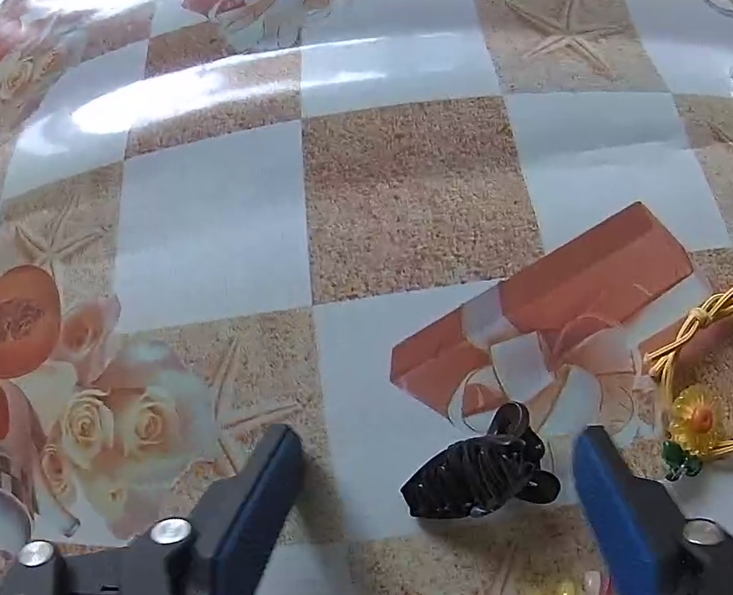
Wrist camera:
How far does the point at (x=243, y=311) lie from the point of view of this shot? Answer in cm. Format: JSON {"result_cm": 13.5}
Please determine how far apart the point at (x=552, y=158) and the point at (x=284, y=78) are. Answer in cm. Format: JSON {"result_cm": 9.3}
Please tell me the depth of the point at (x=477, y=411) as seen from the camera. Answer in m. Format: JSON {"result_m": 0.120}
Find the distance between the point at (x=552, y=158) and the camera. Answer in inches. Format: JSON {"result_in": 5.5}
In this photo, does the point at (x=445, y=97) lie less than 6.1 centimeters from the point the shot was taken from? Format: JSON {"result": false}
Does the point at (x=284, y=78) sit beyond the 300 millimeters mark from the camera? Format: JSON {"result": false}
